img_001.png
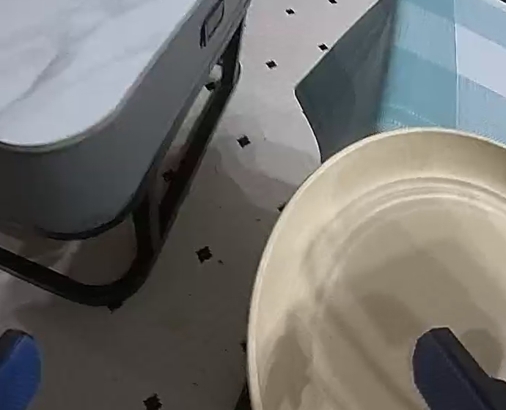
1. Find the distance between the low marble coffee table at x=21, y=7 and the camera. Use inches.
14.7 inches
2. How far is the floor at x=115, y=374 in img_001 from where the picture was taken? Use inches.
20.7 inches
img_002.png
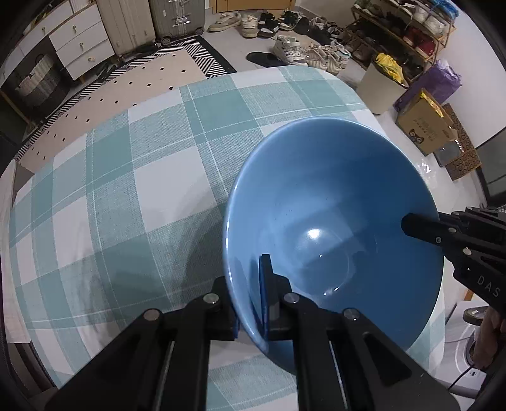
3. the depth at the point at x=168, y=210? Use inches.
6.8 inches
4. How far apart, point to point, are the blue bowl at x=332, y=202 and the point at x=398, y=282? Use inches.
3.7 inches
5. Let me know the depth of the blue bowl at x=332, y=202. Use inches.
6.3 inches
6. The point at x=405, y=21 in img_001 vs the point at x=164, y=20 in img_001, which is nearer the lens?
the point at x=405, y=21 in img_001
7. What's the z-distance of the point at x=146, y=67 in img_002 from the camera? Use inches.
30.6 inches
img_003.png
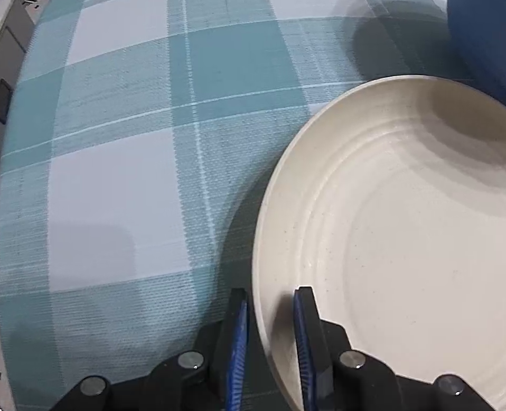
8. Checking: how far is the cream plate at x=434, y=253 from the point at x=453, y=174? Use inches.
1.8 inches
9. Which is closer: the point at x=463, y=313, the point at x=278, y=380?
the point at x=278, y=380
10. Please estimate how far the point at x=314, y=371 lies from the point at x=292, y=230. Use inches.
2.7 inches
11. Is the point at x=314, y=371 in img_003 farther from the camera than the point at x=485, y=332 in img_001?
no
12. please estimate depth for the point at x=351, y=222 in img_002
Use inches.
6.4 inches
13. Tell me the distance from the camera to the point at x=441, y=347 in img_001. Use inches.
3.9 inches
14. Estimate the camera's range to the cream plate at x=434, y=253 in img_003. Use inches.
5.3 inches
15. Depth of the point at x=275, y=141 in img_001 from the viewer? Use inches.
30.5 inches
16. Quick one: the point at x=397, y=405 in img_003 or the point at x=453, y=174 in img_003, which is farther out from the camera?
the point at x=453, y=174 in img_003
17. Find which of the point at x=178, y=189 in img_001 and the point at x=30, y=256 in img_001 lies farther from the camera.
the point at x=178, y=189 in img_001
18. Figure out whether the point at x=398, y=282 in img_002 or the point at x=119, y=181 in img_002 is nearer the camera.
the point at x=398, y=282 in img_002
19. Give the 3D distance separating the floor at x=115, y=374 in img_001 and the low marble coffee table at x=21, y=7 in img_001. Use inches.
17.5 inches
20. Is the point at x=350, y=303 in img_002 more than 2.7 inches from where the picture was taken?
yes
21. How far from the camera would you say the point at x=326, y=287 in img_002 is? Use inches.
6.0 inches
